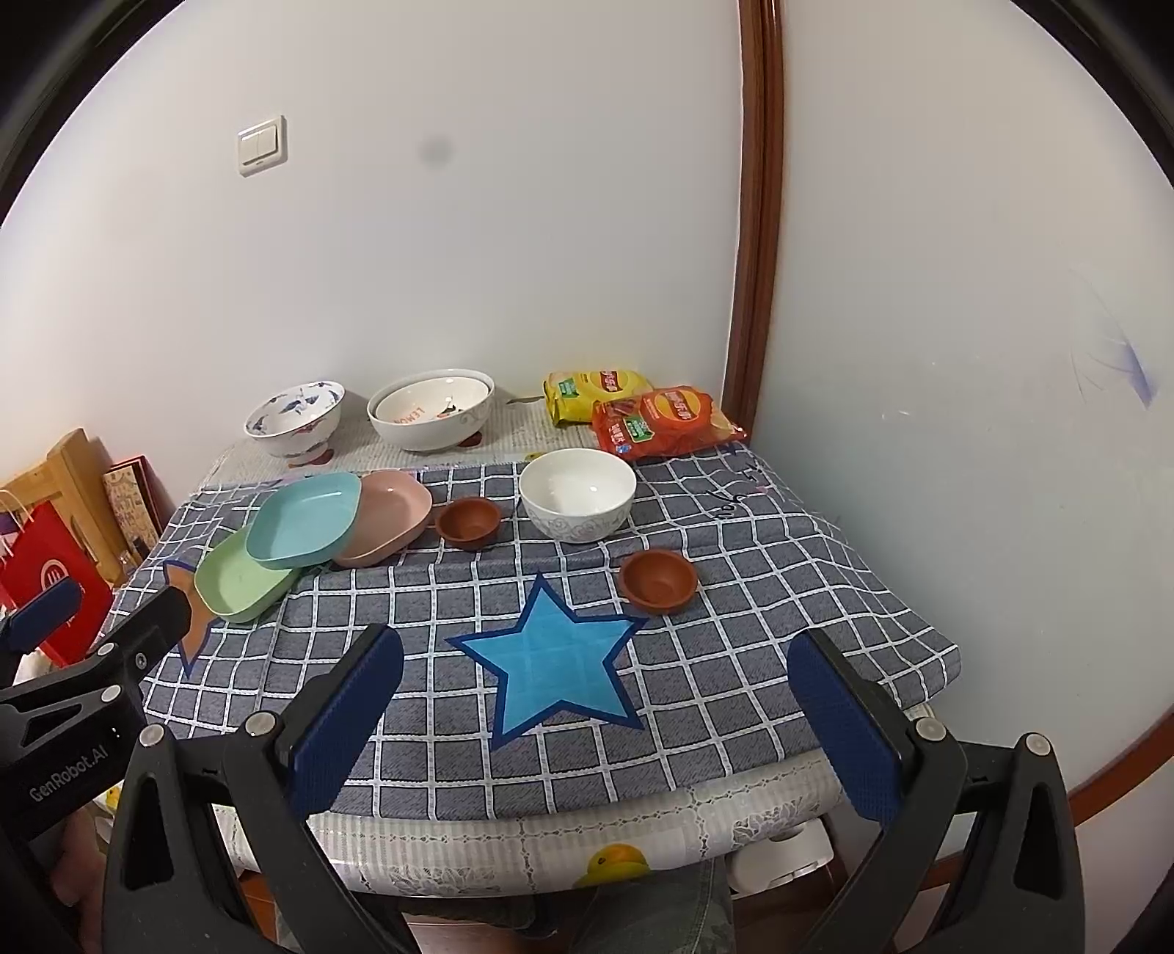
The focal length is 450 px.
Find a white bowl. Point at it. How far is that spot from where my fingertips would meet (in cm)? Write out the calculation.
Where the fingertips would meet: pixel (600, 624), depth ≈ 12.9 cm
White bowl: pixel (578, 494), depth ≈ 51.2 cm
Forward = object depth - fingertip depth = 51.2 - 12.9 = 38.3 cm
Right of the fingertips ≈ -2.1 cm
Down from the fingertips ≈ -4.3 cm
Straight-line distance = sqrt(forward^2 + right^2 + down^2) = sqrt(38.3^2 + (-2.1)^2 + (-4.3)^2) = 38.6 cm
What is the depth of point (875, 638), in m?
0.37
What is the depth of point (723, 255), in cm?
68.7
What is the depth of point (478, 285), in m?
0.65
